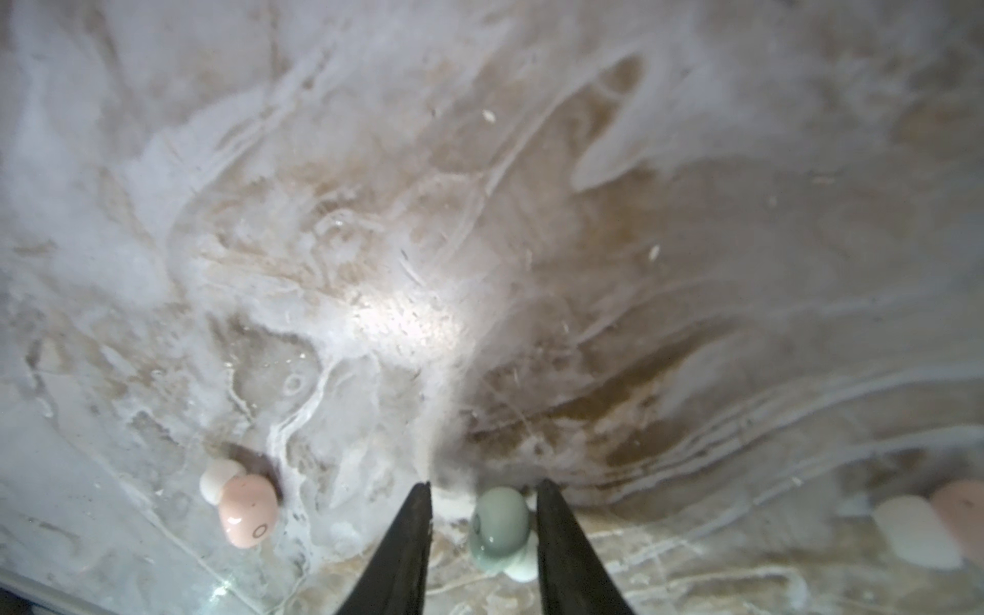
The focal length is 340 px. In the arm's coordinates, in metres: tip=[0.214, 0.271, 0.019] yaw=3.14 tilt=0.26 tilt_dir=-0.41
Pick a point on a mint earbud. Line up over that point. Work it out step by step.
Mint earbud: pixel (500, 524)
Spot straight below the gripper: (484, 491)
Error right in the image: about 0.006 m
Error up in the image: about -0.006 m
Image right, in the arm's axes = (cos(yaw), sin(yaw)) = (cos(3.14), sin(3.14)) = (-1.000, 0.002)
Image up, in the arm's axes = (-sin(yaw), cos(yaw)) = (-0.002, -1.000)
Move = error right * image right + error up * image up = 0.006 * (-1.000, 0.002) + (-0.006) * (-0.002, -1.000) = (-0.006, 0.006) m
Goal = tip + move = (0.214, 0.271) + (-0.006, 0.006) = (0.208, 0.277) m
Distance to move = sqrt((-0.006)^2 + 0.006^2) = 0.008 m
Lined up to begin with (within 0.02 m)? 0.008 < 0.02, so yes
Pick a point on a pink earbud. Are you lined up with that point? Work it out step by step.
Pink earbud: pixel (246, 509)
Spot straight below the gripper: (484, 491)
Error right in the image: about -0.073 m
Error up in the image: about -0.013 m
Image right, in the arm's axes = (cos(yaw), sin(yaw)) = (cos(3.14), sin(3.14)) = (-1.000, 0.002)
Image up, in the arm's axes = (-sin(yaw), cos(yaw)) = (-0.002, -1.000)
Move = error right * image right + error up * image up = -0.073 * (-1.000, 0.002) + (-0.013) * (-0.002, -1.000) = (0.073, 0.013) m
Goal = tip + move = (0.214, 0.271) + (0.073, 0.013) = (0.287, 0.284) m
Distance to move = sqrt(0.073^2 + 0.013^2) = 0.074 m
Lined up (within 0.02 m)? 0.074 >= 0.02, so no
